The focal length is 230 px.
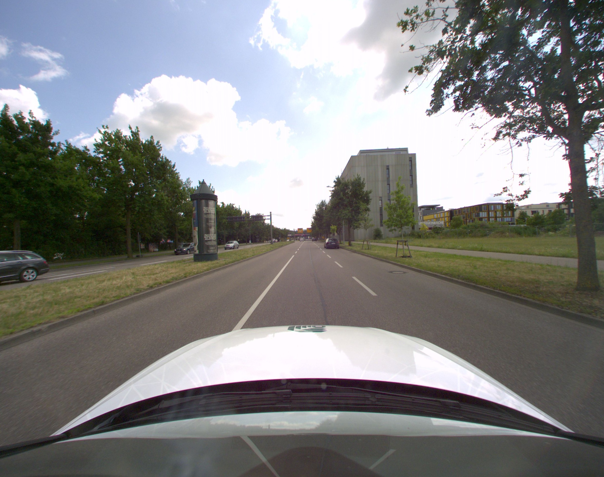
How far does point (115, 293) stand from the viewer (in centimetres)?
578

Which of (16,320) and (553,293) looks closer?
(16,320)

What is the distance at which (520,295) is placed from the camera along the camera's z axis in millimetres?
5251

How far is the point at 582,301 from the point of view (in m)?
4.54

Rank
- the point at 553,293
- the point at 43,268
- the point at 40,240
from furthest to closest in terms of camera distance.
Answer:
1. the point at 40,240
2. the point at 43,268
3. the point at 553,293

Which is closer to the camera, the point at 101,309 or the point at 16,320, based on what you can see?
the point at 16,320

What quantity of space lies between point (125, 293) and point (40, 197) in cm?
1937

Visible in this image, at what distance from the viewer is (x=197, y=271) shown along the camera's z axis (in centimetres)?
957

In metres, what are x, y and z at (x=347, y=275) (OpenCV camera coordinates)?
(1.83, 1.47, 9.29)

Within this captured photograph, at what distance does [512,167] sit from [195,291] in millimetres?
10903

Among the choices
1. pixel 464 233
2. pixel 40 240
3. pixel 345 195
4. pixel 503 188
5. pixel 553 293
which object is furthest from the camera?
pixel 464 233

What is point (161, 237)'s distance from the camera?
40549mm

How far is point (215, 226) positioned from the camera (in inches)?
623

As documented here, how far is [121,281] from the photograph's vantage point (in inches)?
300

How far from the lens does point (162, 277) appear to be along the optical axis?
813 cm

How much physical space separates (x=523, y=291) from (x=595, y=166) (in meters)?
5.37

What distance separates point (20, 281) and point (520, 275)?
21.0 metres

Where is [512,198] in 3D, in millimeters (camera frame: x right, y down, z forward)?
(7115, -1349, 7777)

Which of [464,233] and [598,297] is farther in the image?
[464,233]

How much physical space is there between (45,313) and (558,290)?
34.7 ft

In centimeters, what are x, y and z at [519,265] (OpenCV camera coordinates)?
(896, 112, 951)

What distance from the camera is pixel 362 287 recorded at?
22.6 feet

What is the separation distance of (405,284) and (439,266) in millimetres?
4408
